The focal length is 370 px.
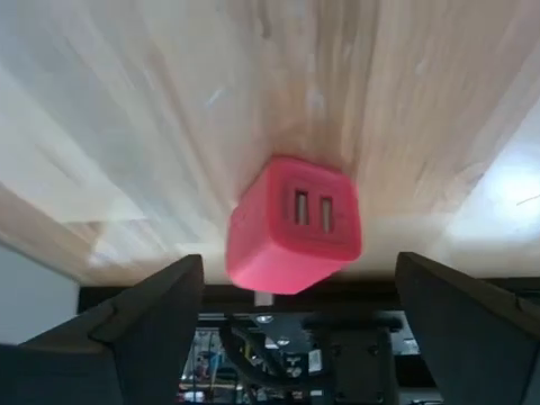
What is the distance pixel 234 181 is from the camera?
13.2 cm

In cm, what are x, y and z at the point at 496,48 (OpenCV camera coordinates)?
(5.0, -3.4, 7.9)

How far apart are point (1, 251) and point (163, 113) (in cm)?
14.9

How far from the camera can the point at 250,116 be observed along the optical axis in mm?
100

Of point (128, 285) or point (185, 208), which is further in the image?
point (128, 285)

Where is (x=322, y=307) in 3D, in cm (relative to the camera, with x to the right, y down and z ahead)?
(3.2, 6.5, 22.3)

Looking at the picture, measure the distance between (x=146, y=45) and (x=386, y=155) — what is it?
0.250 ft

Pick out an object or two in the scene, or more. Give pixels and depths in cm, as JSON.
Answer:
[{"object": "pink-red charger block", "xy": [295, 225], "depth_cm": 10.8}]

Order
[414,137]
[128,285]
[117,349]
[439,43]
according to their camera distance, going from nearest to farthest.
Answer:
[117,349]
[439,43]
[414,137]
[128,285]

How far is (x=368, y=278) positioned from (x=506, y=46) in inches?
6.76

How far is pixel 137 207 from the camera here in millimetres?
152

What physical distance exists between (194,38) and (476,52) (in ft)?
0.204

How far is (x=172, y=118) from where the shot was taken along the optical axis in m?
0.101

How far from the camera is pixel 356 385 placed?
209 millimetres

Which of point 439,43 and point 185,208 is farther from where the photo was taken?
point 185,208

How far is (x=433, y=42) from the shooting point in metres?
0.078

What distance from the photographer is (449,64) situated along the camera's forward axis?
0.083 m

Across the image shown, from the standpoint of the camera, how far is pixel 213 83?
9.0 centimetres
